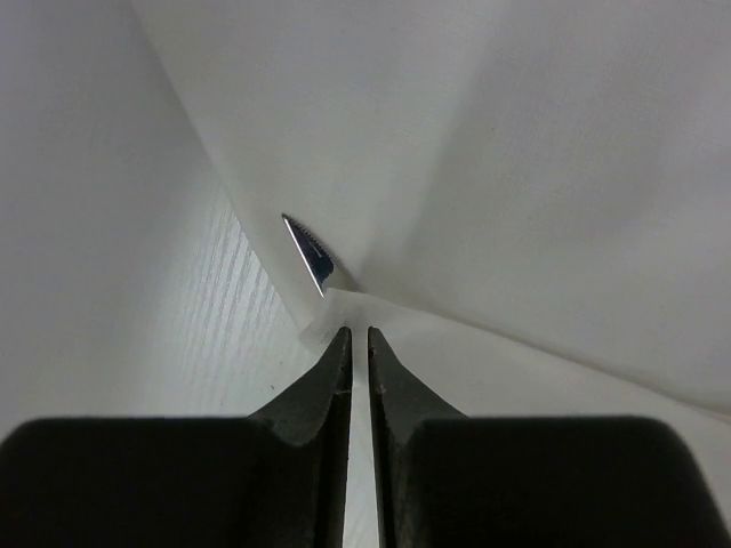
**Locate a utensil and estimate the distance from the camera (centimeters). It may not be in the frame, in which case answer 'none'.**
(311, 254), 18 cm

